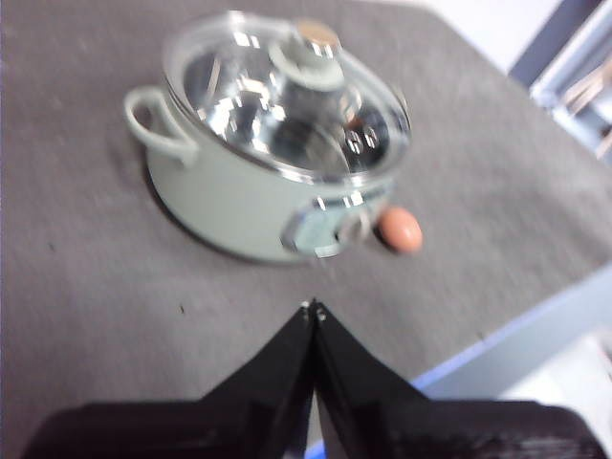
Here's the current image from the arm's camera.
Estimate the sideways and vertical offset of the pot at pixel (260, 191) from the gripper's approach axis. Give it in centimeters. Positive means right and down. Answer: -4.2, 2.0
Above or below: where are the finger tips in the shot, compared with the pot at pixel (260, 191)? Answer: below
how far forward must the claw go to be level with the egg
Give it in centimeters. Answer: 36.4
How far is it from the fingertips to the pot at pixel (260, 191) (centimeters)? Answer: 22.4
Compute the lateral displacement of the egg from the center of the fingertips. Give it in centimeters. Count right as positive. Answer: 10.0
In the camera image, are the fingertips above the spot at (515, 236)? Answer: no
